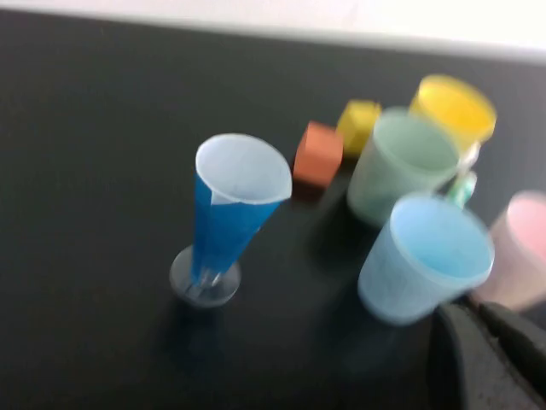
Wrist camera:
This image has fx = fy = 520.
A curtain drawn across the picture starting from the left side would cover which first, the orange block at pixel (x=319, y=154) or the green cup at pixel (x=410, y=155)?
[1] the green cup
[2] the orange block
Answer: 2
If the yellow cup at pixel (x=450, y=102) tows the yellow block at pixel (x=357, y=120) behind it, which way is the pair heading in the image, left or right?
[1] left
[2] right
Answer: 2
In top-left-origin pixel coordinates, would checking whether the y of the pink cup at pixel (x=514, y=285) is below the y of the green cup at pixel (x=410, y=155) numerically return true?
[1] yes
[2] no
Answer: 2
